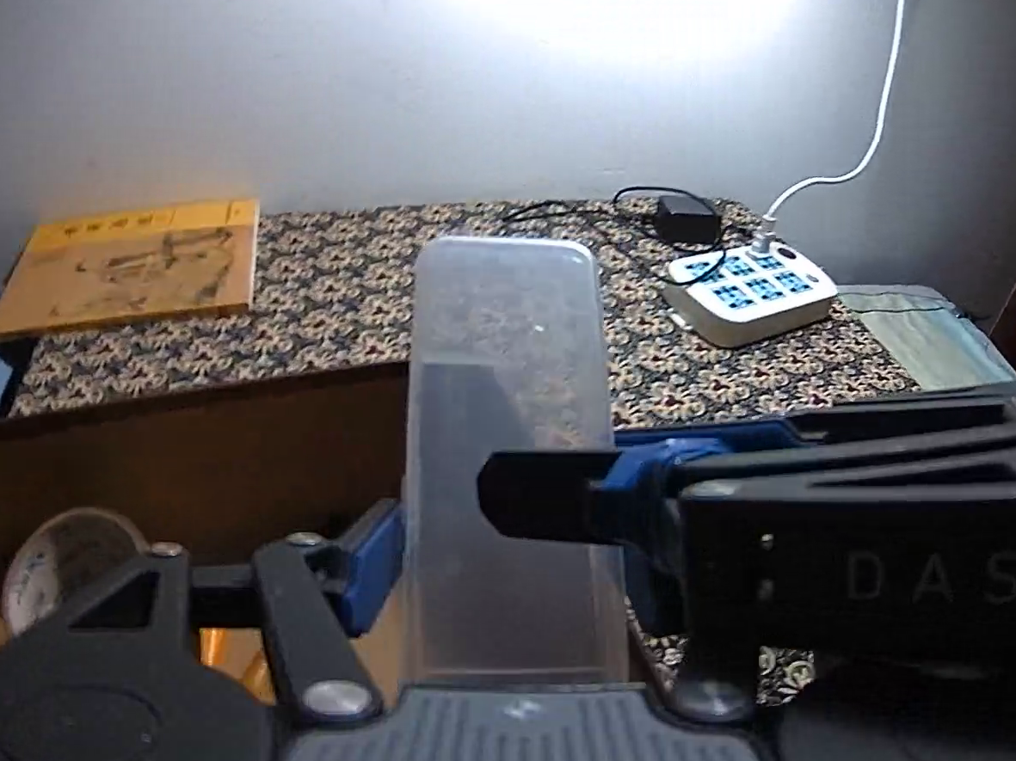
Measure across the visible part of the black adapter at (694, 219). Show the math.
Actual size ≈ 7.2 cm
Edge pixels: (653, 218), (721, 221)
Size in the image = √((721 − 653)² + (221 − 218)²) = 68 px
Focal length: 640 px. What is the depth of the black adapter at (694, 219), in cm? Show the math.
Depth = focal length × actual size / size in the image = 640 × 7.2 / 68 = 67.8 cm
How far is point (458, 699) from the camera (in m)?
0.062
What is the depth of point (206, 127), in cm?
53.4
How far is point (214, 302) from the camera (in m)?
0.468
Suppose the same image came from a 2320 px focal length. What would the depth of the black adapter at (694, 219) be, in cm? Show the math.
Depth = focal length × actual size / size in the image = 2320 × 7.2 / 68 = 245.6 cm
